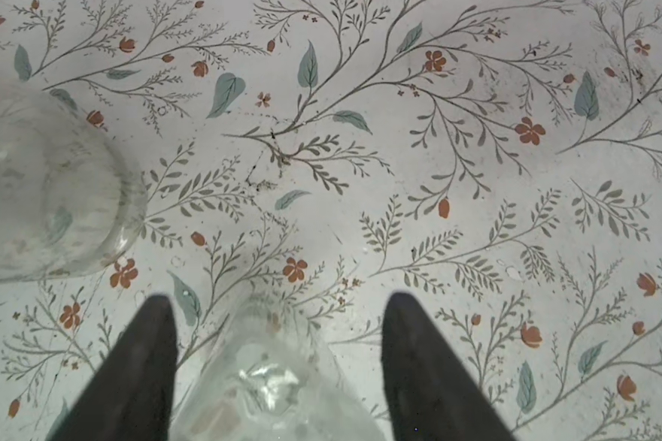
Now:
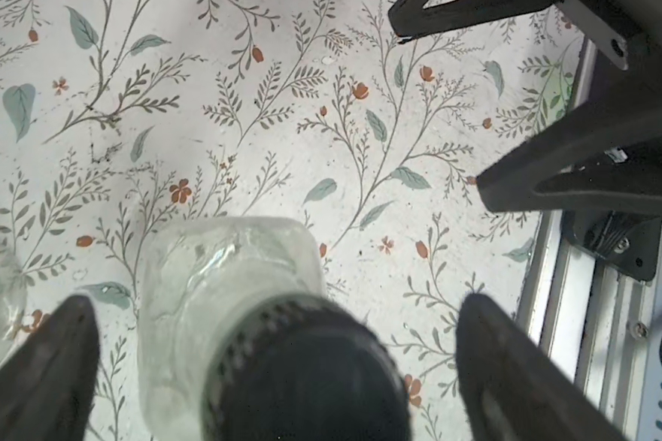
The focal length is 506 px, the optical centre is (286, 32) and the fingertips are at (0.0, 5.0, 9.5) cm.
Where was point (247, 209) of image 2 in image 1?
[339, 342]
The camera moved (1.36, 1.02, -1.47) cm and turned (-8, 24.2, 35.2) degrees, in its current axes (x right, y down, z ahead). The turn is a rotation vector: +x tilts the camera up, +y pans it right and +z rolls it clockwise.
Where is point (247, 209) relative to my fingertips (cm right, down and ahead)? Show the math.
Same point in image 1: (339, 342)
Lens distortion: small, but non-square pixels can throw off triangulation
Estimated depth ~ 32.5 cm
Right of the camera ~ -2.5 cm
Down from the camera ~ 10.7 cm
From the fingertips = (right, down, depth) - fingertips = (-2.5, 10.7, 32.5) - (0.0, 5.0, 9.5) = (-2.5, 5.7, 23.0) cm
If I closed now, would that point be between the fingertips? no
